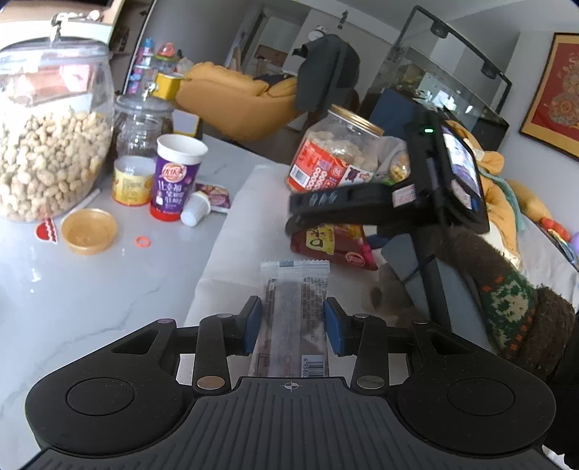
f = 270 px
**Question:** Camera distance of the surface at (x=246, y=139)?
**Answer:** Maybe 5.1 ft.

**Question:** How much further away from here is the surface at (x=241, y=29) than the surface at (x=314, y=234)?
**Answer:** My estimate is 11.3 ft.

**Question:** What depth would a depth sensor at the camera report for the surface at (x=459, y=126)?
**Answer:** Roughly 4.2 ft.

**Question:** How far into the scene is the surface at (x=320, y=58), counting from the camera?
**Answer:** That's 3.7 ft.

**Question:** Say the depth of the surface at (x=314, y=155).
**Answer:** I'd estimate 1.2 ft.

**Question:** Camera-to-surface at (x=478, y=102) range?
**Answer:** Somewhere near 4.5 ft.

